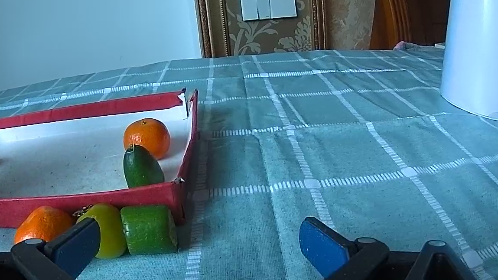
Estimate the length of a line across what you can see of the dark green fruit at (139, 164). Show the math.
Real size ≈ 2.8 cm
Edge pixels: (123, 167), (157, 162)
Size in pixels = √((157 − 123)² + (167 − 162)²) = 34 px
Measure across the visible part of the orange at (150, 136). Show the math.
Real size ≈ 4.4 cm
Edge pixels: (125, 129), (170, 143)
Size in pixels = √((170 − 125)² + (143 − 129)²) = 47 px
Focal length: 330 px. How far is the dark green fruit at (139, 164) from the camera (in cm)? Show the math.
Depth = focal length × real size ÷ size in pixels = 330 × 2.8 ÷ 34 = 27.2 cm
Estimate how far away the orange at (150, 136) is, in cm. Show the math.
Depth = focal length × real size ÷ size in pixels = 330 × 4.4 ÷ 47 = 30.9 cm
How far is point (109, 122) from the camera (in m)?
0.385
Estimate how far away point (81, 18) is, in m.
0.856
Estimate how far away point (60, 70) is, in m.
0.902
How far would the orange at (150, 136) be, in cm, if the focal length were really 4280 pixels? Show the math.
Depth = focal length × real size ÷ size in pixels = 4280 × 4.4 ÷ 47 = 400.7 cm
